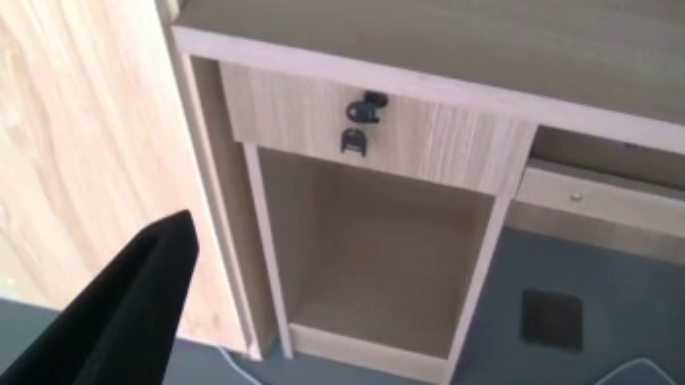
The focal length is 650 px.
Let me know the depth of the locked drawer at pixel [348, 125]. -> 58.2 cm
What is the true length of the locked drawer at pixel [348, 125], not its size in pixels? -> 27.4 cm
